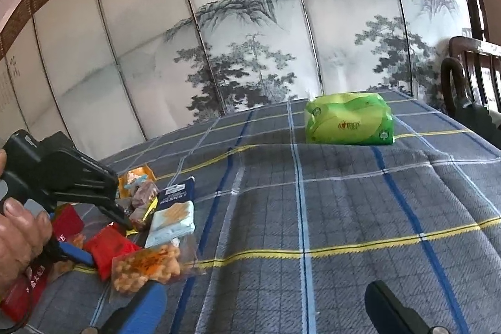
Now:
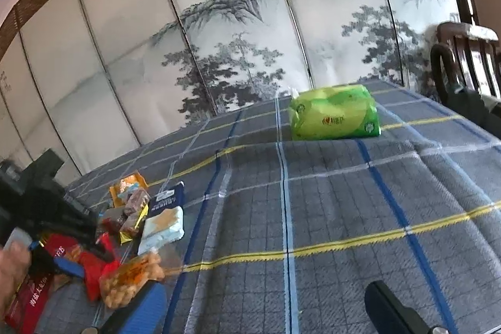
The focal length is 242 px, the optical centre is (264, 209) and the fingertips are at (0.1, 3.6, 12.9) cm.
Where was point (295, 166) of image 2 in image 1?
[310, 168]
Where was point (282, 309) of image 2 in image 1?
[299, 309]
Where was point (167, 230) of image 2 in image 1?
[177, 224]
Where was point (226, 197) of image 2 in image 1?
[239, 195]
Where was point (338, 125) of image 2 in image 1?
[353, 131]
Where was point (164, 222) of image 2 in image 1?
[174, 215]
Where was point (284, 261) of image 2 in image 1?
[301, 260]
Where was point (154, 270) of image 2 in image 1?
[170, 264]
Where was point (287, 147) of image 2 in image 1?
[302, 149]
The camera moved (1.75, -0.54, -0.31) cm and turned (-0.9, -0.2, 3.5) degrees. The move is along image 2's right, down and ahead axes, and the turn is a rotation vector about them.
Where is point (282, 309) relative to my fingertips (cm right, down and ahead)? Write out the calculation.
In image 1: (299, 309)
Lens distortion: small
Corrected for the turn = (299, 309) rotated by (0.9, 0.2, -3.5) degrees = (306, 302)
Disparity in x = 306 − 282 = 24 px
Pixels from centre = 306 − 264 = 42 px
Depth = (focal length × move right − pixels from centre × move ahead) / disparity = (242 × 1.75 − 42 × (-0.31)) / 24 = (423.5 − (-13.02)) / 24 = 436.52 / 24 = 18.2 cm
Right of the camera ≈ 1.4 cm
Down from the camera ≈ 8.0 cm
From the fingertips = (right, down, depth) − fingertips = (1.4, 8.0, 18.2) − (0.1, 3.6, 12.9) = (1.3, 4.4, 5.3) cm
Would the fingertips close on that exact spot? no
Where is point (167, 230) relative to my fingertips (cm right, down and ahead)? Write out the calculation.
In image 1: (177, 224)
Lens distortion: too large to triangulate
Estimated depth ≈ 27.7 cm
Right of the camera ≈ -11.8 cm
Down from the camera ≈ 2.5 cm
From the fingertips = (right, down, depth) − fingertips = (-11.8, 2.5, 27.7) − (0.1, 3.6, 12.9) = (-11.9, -1.1, 14.8) cm
Would the fingertips close on that exact spot? no
